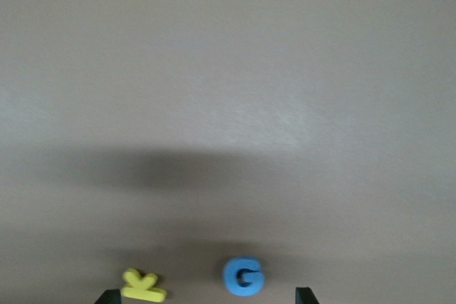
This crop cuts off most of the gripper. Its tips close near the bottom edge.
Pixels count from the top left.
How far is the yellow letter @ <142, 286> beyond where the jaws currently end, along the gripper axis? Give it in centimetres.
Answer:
7.3
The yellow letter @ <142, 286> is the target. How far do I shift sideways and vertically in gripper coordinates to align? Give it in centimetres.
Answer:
5.9 to the left, 3.1 down
